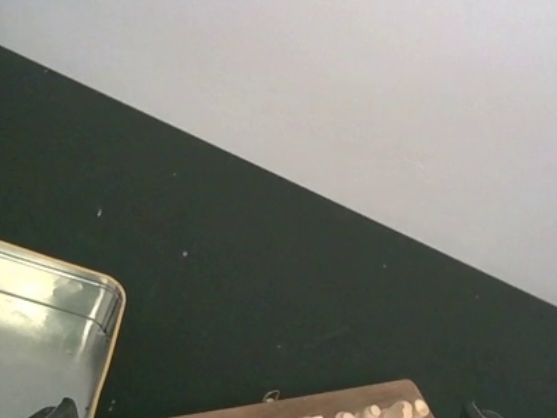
Looking at this photo, is point (19, 251) farther from the camera than point (473, 397)?
[A] Yes
[B] No
B
Where along the depth axis is point (156, 168), counting from the camera?
[A] 515.7 centimetres
[B] 119.6 centimetres
[C] 57.6 centimetres
[D] 248.4 centimetres
C
Range to point (237, 182)?
[A] 111.4 centimetres
[B] 62.4 centimetres
B
What depth does the camera see point (170, 61) at?
[A] 16.8 centimetres
[B] 8.7 centimetres
[C] 32.6 centimetres
[D] 63.0 centimetres
D
How far is point (166, 157) from me, looking through this camera?
[A] 59.8 centimetres
[B] 35.4 centimetres
[C] 12.4 centimetres
[D] 21.0 centimetres
A
Is point (128, 168) less than 30 centimetres away from where the picture was taken?
[A] Yes
[B] No
B
Give the 3D distance separating point (128, 168) and point (156, 168).
[A] 3.1 centimetres
[B] 1.9 centimetres
[C] 5.1 centimetres
A
